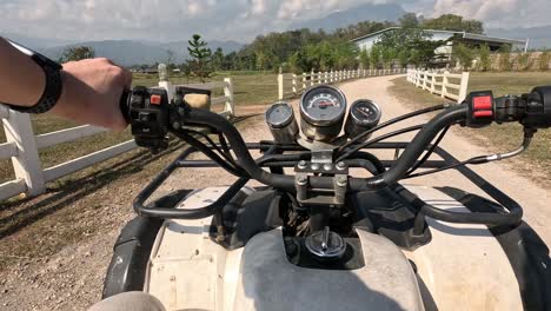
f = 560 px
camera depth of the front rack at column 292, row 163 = 102.4 centimeters
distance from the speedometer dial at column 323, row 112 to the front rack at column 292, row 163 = 10.8 centimeters
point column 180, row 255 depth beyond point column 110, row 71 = 30.3 centimeters
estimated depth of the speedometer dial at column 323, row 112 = 102.5 centimeters
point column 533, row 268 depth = 97.1 centimeters
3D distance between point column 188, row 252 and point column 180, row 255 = 1.6 centimeters
